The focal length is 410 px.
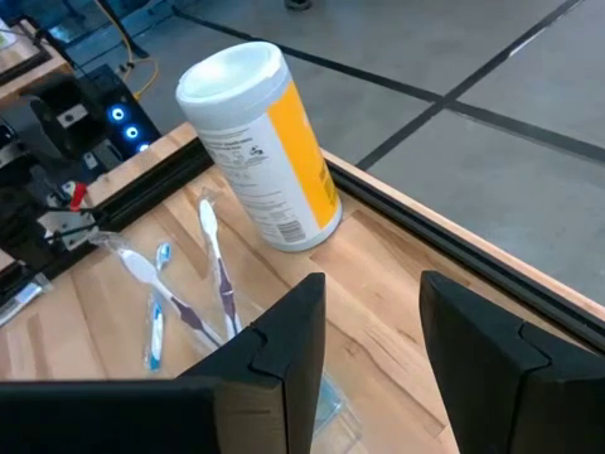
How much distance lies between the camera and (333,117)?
218.1 centimetres

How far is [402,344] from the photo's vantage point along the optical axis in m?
0.376

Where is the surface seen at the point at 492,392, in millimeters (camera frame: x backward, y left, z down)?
(-69, -33, 29)

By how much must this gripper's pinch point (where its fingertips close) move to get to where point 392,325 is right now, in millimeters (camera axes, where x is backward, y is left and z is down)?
(-284, -67, 78)

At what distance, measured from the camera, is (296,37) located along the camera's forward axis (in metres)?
3.058

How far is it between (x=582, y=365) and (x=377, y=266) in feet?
1.267

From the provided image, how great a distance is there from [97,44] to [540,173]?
4.302 metres

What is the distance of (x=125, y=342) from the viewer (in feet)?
1.638

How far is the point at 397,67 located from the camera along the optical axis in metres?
2.308

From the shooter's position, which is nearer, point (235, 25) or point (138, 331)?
point (138, 331)

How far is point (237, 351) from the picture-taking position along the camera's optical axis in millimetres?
66

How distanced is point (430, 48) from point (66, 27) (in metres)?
3.791

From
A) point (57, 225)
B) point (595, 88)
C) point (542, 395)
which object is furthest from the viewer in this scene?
point (595, 88)

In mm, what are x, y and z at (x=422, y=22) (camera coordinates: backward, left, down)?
(-2569, -779, -1325)

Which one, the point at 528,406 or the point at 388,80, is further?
the point at 388,80

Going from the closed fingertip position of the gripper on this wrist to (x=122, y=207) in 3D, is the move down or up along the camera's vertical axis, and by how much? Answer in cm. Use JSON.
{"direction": "up", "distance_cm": 4.8}

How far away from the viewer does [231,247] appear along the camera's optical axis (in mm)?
542

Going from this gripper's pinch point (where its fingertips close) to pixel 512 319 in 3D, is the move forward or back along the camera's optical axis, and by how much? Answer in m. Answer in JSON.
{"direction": "back", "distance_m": 0.032}

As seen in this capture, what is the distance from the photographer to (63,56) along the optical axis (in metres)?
1.509

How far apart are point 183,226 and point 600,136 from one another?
165.0 centimetres

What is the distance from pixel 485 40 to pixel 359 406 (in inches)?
94.24

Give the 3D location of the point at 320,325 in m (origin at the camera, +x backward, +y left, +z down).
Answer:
(-0.088, -0.004, 0.021)

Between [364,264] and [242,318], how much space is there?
0.148 m

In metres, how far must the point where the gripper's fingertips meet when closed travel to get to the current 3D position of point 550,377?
0.055

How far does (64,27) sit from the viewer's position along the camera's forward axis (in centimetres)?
429.0

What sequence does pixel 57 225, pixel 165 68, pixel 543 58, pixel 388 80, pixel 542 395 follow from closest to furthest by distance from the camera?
pixel 542 395 → pixel 57 225 → pixel 543 58 → pixel 388 80 → pixel 165 68

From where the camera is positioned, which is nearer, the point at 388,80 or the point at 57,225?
the point at 57,225
